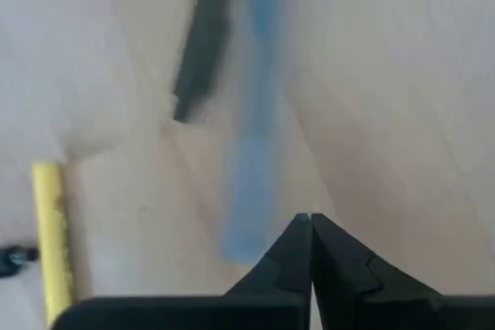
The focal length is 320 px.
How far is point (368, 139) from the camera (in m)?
0.12
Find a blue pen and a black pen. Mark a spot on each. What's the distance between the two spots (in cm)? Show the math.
Blue pen: at (254, 127), depth ~ 12.1 cm
Black pen: at (202, 57), depth ~ 12.1 cm
Gap across the image ~ 3.4 cm
Depth gap = 12.1 - 12.1 = 0.0 cm
Distance = sqrt(gap across the image**2 + depth gap**2) = sqrt(3.4**2 + 0.0**2) = 3.4 cm
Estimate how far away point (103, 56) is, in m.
0.13
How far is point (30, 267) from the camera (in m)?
0.14
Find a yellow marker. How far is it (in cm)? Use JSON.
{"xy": [51, 234], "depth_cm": 12.7}
